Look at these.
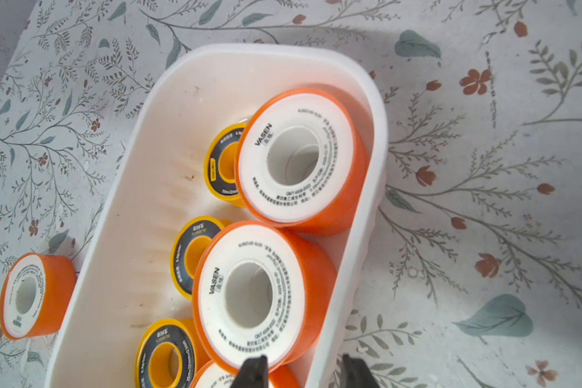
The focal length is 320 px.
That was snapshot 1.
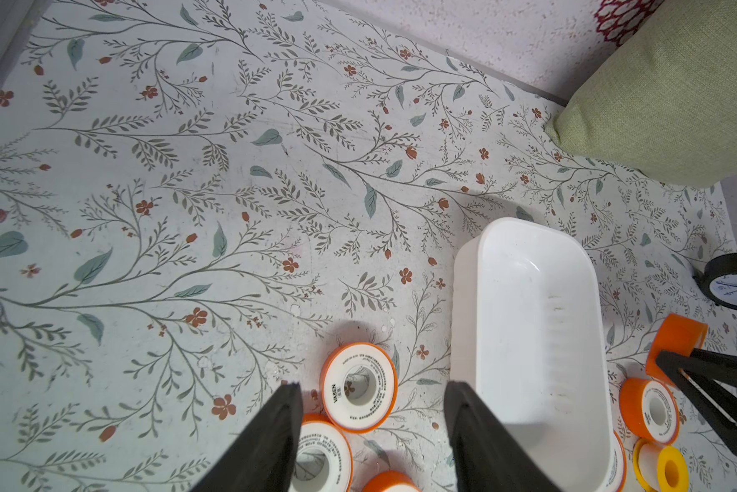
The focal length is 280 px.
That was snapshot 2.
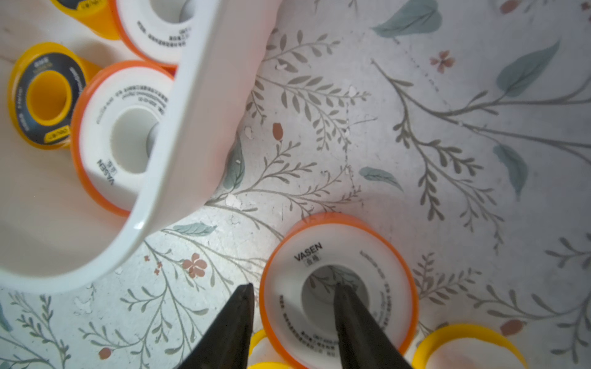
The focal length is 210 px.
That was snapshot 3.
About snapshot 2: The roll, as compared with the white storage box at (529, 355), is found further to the left in the image.
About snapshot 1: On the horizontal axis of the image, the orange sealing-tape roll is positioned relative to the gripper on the left.
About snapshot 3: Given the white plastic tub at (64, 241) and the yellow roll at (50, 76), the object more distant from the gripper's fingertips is the yellow roll.
